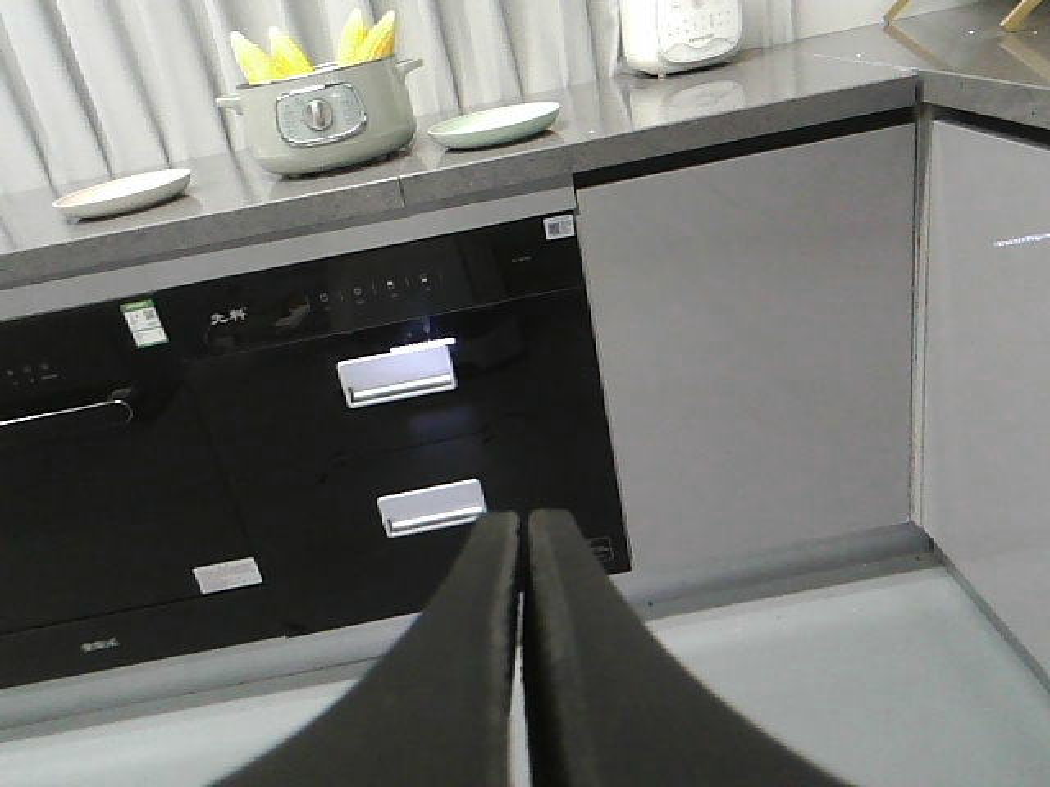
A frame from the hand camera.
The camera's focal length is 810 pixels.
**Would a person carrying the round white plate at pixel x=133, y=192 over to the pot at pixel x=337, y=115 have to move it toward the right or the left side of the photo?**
right

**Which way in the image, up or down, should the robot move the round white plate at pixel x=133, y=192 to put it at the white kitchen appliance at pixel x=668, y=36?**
up

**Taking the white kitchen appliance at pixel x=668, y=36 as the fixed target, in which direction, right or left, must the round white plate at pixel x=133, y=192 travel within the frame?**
right

